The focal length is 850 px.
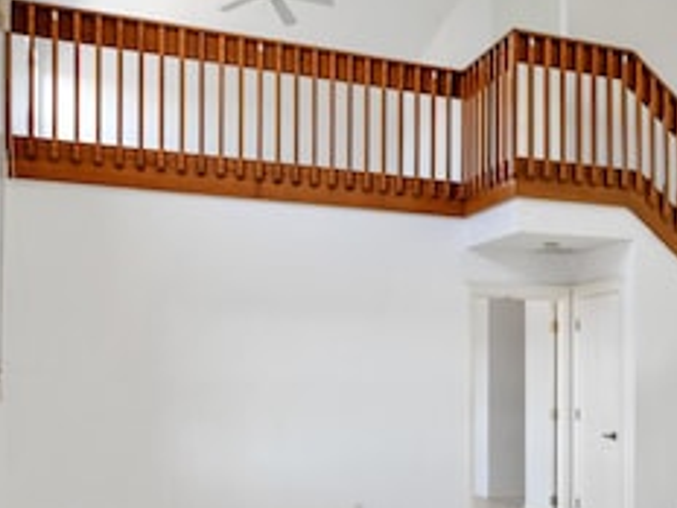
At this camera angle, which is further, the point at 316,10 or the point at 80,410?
the point at 316,10

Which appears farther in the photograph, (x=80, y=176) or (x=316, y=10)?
(x=316, y=10)

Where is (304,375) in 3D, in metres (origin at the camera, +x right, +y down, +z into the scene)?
(-0.21, 0.89, 6.19)

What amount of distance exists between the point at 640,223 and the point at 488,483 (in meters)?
4.37

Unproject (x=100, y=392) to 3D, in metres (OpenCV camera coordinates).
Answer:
(-1.53, 0.94, 5.84)

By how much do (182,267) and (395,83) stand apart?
209 centimetres

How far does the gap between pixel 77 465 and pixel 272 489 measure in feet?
4.21

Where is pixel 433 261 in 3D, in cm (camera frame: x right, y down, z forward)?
(75, 7, 652)

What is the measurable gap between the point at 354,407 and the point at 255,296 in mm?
1083

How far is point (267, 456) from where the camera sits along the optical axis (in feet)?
19.8

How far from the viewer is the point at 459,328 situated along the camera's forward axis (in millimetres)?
6524

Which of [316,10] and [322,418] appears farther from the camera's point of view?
[316,10]

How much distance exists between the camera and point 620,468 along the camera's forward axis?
6.00 meters

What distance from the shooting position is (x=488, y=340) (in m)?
9.42

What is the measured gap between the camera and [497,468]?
30.6ft

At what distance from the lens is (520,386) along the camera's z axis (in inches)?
375

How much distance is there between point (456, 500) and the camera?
633 centimetres

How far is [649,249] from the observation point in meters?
6.04

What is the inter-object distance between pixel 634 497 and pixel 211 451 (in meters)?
3.02

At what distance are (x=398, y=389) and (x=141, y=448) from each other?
6.07ft

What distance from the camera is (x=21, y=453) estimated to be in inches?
222
